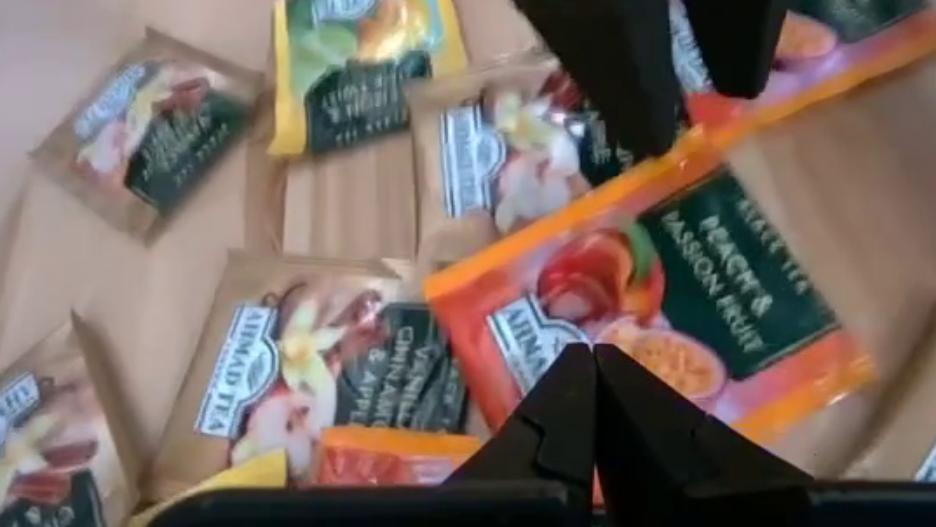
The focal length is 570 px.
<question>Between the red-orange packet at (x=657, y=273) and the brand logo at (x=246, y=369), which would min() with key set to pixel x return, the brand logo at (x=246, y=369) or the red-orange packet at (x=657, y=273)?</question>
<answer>the brand logo</answer>
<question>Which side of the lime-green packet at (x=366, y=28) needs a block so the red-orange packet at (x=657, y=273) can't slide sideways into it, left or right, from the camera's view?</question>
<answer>right</answer>
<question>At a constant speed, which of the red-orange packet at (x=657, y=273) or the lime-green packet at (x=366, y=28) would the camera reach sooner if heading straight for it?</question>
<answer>the red-orange packet</answer>
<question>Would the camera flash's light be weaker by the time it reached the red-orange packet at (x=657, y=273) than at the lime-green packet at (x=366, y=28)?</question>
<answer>no</answer>
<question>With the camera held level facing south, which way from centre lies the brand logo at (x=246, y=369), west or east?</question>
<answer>east</answer>
